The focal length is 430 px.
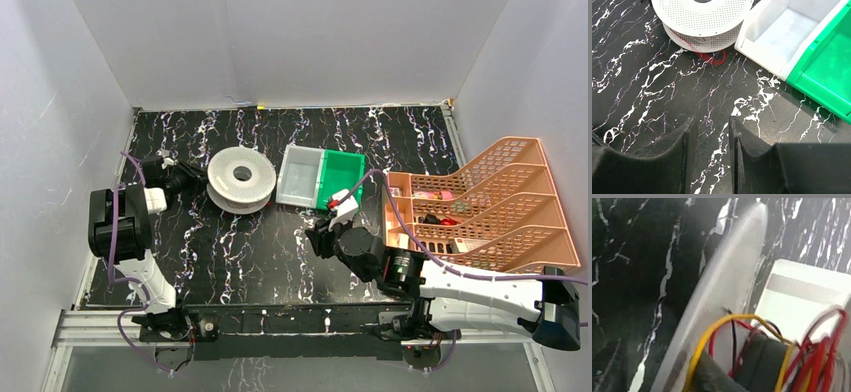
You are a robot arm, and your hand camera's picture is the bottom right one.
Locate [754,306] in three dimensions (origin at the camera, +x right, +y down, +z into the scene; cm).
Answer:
(2.6, 1.0, 35.9)

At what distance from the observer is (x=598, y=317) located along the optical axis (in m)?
0.17

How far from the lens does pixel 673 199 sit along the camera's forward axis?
0.666 ft

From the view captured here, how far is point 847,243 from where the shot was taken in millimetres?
715

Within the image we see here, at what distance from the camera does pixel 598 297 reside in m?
0.17

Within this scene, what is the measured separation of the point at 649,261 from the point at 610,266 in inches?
1.10

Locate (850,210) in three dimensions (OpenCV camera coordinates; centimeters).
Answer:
(18.4, -12.3, 65.7)

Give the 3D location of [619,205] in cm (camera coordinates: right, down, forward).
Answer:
(-4.0, -3.5, 16.7)

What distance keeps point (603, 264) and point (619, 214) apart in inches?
0.82

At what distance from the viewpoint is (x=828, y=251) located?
59.3 centimetres

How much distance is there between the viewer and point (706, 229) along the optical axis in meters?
0.24

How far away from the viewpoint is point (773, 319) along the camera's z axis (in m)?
0.36

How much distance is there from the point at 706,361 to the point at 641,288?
8.5cm

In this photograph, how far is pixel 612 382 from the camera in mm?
104

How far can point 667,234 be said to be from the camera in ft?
0.68
